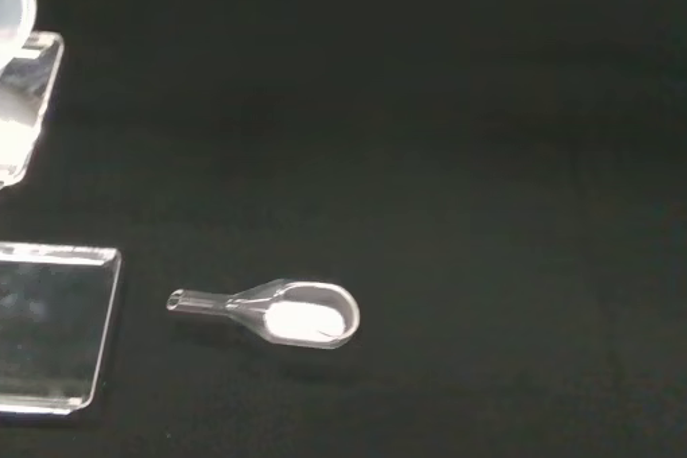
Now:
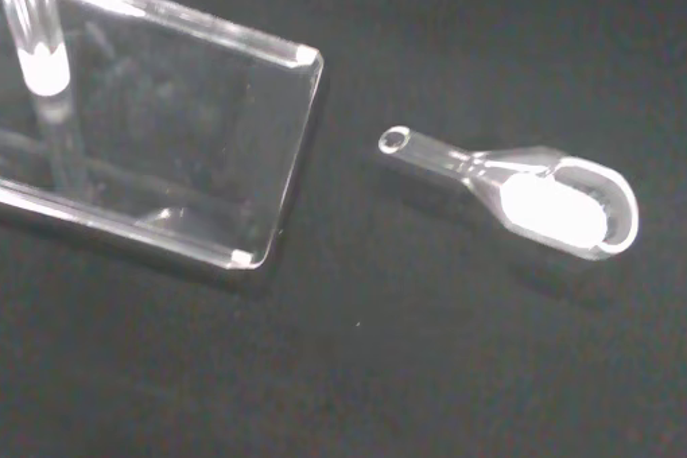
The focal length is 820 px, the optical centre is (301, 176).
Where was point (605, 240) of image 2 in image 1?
[343, 333]
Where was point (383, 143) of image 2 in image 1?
[169, 303]
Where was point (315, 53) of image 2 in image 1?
[115, 251]
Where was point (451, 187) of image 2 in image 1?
[226, 323]
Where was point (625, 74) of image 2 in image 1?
[344, 216]
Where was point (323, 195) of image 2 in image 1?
[132, 347]
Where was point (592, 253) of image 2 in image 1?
[332, 344]
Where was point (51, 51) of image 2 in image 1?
out of view
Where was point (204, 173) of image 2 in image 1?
[40, 351]
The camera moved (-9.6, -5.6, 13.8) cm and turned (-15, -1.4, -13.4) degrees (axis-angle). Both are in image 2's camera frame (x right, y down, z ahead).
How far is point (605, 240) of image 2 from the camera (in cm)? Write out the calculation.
Same point in image 1: (343, 333)
Lens distortion: small
With the camera's turn undone = (343, 333) rotated by (15, 1.4, 13.4) degrees = (350, 126)
Parallax in x = 350 - 605 = -255 px
Pixels from centre = 350 - 301 = 49 px
Depth = (focal length · move right - pixels from centre · move ahead) / parallax = (820 · (-9.6) - 49 · 13.8) / (-255) = (-7872 - 676.2) / (-255) = -8548.2 / (-255) = 33.5 cm
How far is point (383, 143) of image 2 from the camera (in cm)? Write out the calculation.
Same point in image 1: (169, 303)
Lens distortion: small
With the camera's turn undone = (169, 303) rotated by (15, 1.4, 13.4) degrees = (189, 57)
Parallax in x = 189 - 383 = -194 px
Pixels from centre = 189 - 301 = -112 px
Depth = (focal length · move right - pixels from centre · move ahead) / parallax = (820 · (-9.6) - (-112) · 13.8) / (-194) = (-7872 - (-1545.6)) / (-194) = -6326.4 / (-194) = 32.6 cm
